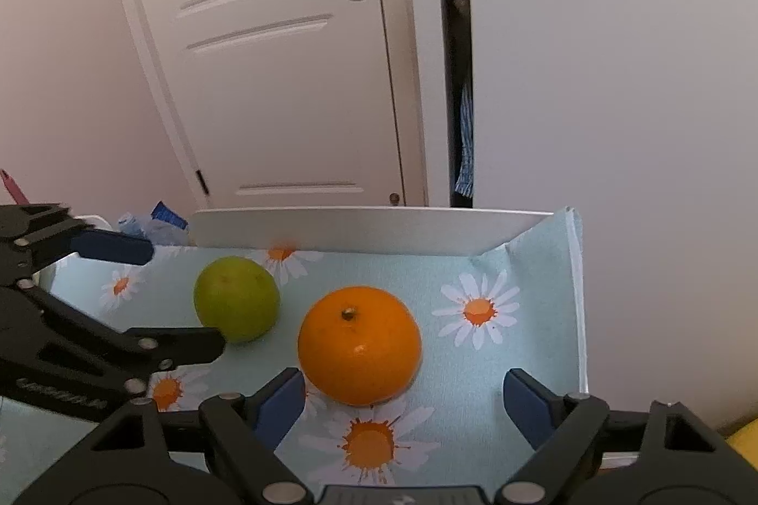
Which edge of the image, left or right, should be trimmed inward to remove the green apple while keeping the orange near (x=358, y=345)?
left

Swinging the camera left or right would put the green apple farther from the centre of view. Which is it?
right

